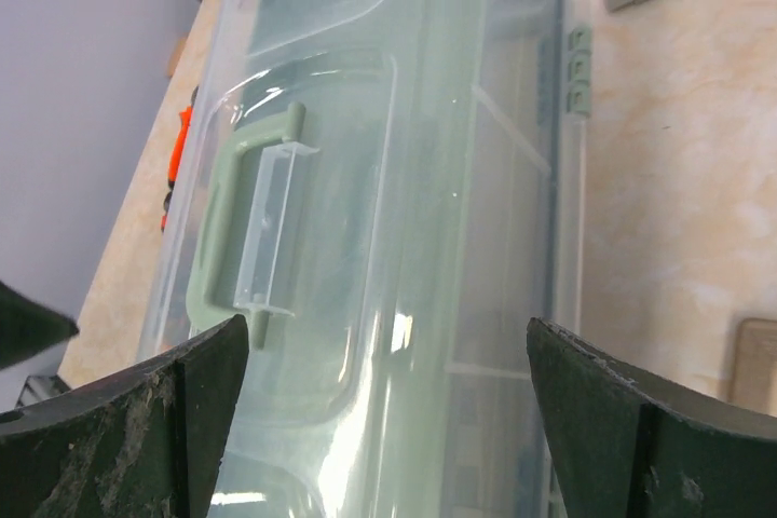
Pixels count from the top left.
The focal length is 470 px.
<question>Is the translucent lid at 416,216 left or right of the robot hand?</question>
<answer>right</answer>
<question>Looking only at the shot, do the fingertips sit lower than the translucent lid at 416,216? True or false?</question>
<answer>true</answer>
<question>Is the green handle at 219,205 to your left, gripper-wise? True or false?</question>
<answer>true</answer>
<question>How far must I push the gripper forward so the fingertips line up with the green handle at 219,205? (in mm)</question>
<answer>about 87mm</answer>
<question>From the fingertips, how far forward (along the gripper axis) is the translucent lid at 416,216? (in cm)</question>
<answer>about 4.6cm</answer>
